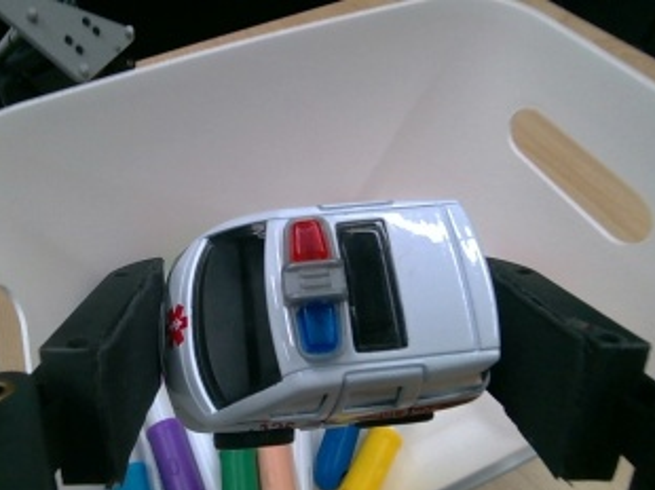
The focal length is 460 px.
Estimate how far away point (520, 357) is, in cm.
8.1
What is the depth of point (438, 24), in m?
0.22
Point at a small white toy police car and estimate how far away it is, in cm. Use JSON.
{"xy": [330, 332], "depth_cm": 7.4}
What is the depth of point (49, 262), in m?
0.22
